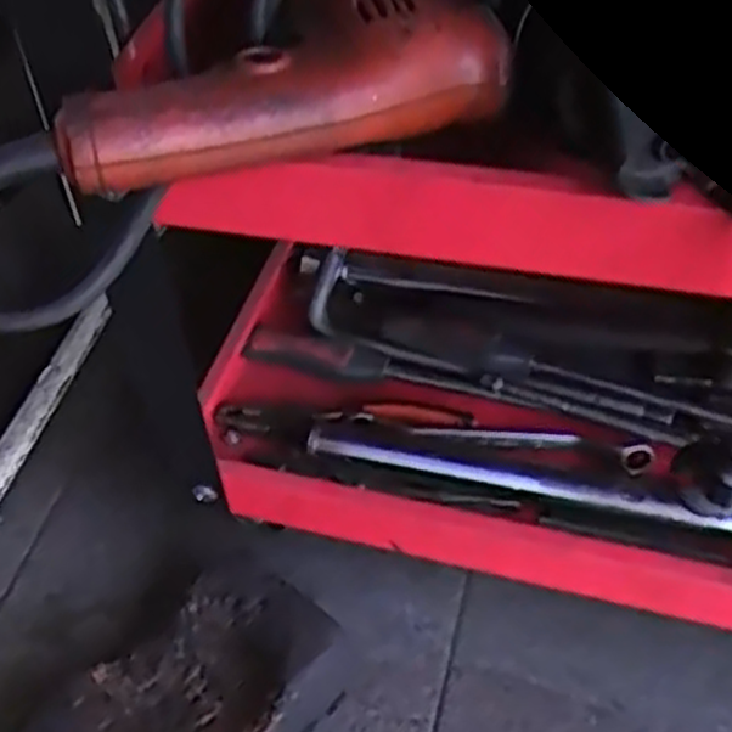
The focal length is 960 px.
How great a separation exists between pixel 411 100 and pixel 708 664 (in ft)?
1.302

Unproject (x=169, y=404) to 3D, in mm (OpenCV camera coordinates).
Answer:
(-148, 29, 713)

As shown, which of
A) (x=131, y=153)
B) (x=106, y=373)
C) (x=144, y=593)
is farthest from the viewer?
(x=106, y=373)

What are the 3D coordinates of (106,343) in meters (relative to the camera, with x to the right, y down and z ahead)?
(-0.209, -0.018, 0.760)

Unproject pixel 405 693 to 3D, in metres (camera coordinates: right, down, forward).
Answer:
(0.024, 0.197, 0.573)

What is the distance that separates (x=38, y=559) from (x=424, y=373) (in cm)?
29.4

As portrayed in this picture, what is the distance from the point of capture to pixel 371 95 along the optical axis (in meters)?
0.374

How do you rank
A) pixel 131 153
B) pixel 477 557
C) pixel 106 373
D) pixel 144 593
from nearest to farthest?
pixel 131 153 < pixel 477 557 < pixel 144 593 < pixel 106 373

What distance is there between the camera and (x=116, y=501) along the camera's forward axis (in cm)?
67.4

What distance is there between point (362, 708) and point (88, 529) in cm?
23.3

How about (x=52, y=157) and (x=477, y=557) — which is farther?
(x=477, y=557)

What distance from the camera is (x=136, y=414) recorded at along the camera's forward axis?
72.6 cm

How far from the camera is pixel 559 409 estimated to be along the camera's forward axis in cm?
62.0

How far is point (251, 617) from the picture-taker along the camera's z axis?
0.557 metres

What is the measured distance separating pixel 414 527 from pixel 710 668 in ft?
0.657

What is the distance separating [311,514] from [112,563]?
0.529ft

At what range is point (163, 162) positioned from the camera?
0.343m

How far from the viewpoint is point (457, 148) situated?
0.412 meters

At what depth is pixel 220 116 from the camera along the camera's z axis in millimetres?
346

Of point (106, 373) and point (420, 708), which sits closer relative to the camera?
point (420, 708)

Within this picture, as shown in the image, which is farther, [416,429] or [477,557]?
[416,429]

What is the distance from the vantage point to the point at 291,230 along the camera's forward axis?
410 millimetres

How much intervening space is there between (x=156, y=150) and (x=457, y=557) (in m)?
0.314
